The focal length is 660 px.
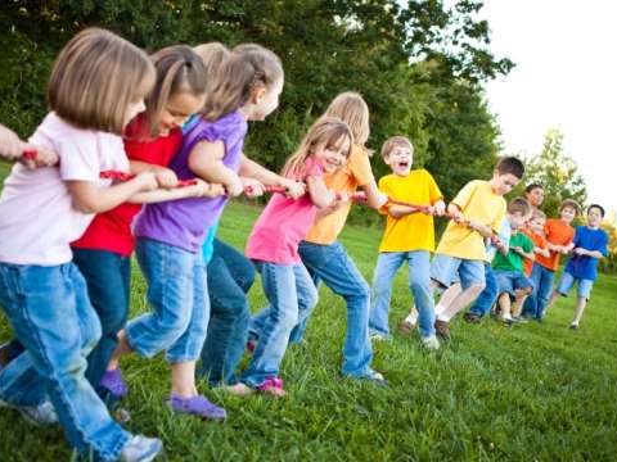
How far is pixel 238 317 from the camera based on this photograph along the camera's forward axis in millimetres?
3827

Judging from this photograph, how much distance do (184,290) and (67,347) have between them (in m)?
0.74

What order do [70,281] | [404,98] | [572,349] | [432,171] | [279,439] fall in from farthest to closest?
[432,171]
[404,98]
[572,349]
[279,439]
[70,281]

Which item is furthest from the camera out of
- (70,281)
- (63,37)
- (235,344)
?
(63,37)

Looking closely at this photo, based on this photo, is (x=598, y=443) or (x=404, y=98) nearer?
(x=598, y=443)

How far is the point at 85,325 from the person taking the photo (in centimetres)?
264

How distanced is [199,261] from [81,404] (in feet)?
3.23

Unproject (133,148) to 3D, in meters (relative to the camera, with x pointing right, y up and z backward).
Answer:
(-0.81, 0.38, -3.09)

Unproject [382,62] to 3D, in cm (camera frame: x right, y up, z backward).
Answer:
(339, 775, -3038)

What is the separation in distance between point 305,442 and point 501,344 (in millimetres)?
4468

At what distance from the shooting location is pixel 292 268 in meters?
4.22

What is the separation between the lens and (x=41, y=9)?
2693cm

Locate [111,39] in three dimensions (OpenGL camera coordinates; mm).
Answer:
(-758, 738, -2564)

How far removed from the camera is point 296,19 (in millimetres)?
29094

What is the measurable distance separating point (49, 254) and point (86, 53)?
29.9 inches

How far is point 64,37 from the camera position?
27.2 meters

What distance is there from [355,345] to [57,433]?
7.62 ft

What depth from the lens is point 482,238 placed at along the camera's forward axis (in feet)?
23.3

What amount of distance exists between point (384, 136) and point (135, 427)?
3381cm

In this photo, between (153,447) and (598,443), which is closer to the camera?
(153,447)

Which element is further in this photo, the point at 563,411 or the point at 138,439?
the point at 563,411

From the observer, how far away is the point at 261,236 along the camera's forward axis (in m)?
4.19

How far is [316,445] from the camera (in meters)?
3.31
